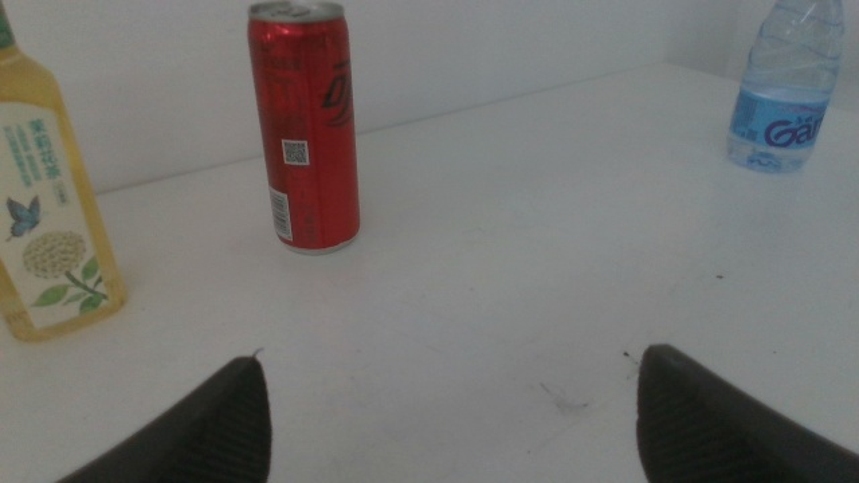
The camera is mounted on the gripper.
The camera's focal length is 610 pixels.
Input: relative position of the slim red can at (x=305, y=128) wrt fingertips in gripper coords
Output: Looks like 7.4 cm left, 0.3 cm up and 24.8 cm forward.
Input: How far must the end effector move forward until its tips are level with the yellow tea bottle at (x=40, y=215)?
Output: I'd say 18.6 cm.
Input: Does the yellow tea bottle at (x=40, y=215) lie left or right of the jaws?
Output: The yellow tea bottle at (x=40, y=215)? left.
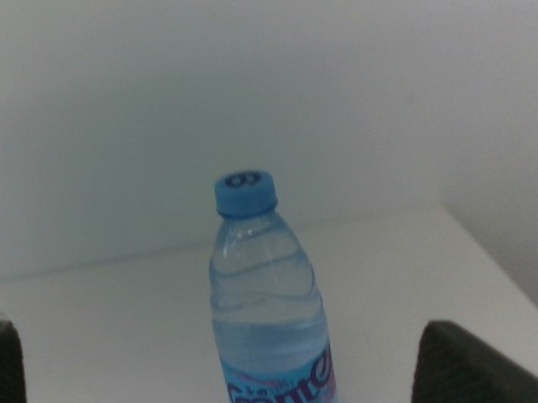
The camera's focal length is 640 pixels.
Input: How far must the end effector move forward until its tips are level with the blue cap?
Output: I'd say 20.4 cm.
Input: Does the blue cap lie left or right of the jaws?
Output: The blue cap? right.
